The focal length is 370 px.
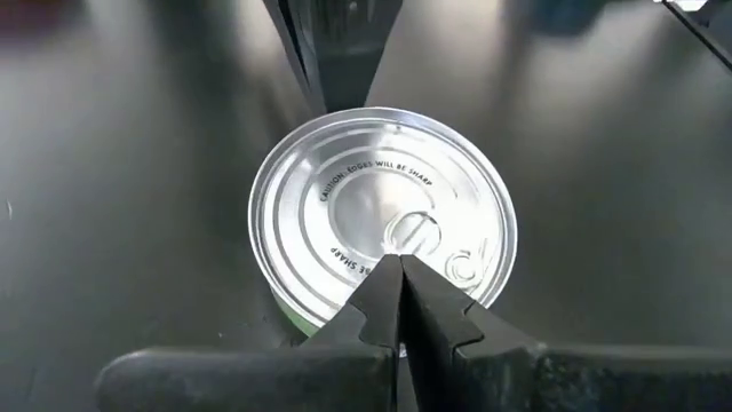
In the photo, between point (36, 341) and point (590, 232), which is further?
point (590, 232)

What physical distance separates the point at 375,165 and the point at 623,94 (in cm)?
16.5

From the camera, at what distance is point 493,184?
119 mm

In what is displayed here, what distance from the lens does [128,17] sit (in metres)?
0.188

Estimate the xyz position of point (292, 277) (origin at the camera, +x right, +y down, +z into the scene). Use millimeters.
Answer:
(-21, 19, 103)

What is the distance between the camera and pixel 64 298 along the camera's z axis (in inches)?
4.67

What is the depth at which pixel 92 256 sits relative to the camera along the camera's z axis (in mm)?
126

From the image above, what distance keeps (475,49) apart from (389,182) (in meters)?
0.129

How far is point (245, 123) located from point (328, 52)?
6.0cm

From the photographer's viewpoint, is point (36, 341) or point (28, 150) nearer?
point (36, 341)

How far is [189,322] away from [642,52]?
0.914 ft

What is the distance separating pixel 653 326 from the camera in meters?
0.135

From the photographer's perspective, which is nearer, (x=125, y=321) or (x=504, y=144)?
(x=125, y=321)

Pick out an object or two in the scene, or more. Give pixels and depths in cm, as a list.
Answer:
- can [383,223]: 11.2 cm

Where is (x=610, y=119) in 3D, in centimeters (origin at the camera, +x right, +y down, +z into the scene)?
(12.4, -4.6, 18.8)

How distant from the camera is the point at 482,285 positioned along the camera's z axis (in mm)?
105

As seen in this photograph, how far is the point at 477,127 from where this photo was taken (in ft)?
0.575

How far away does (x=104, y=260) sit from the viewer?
0.126 m
